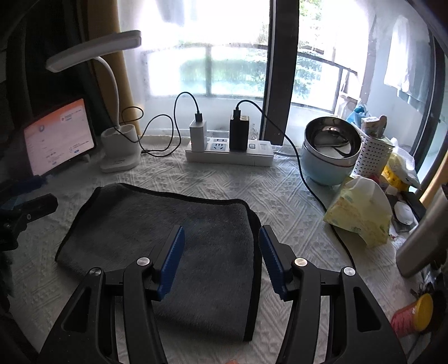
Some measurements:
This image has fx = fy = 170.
* **proximity winner the tissue pack at (361, 209) vs the surface at (275, 129):** the tissue pack at (361, 209)
* **the surface at (290, 181)-to-surface at (198, 81) depth gap:** 13.1 cm
* **the steel bowl at (330, 151) depth:** 26.8 cm
* **measured distance the steel bowl at (330, 151) to the tissue pack at (361, 209):** 12.7 cm
* **farther one between the surface at (267, 189) and the surface at (204, 289):** the surface at (267, 189)
* **the surface at (262, 282) depth value:** 17.8 cm
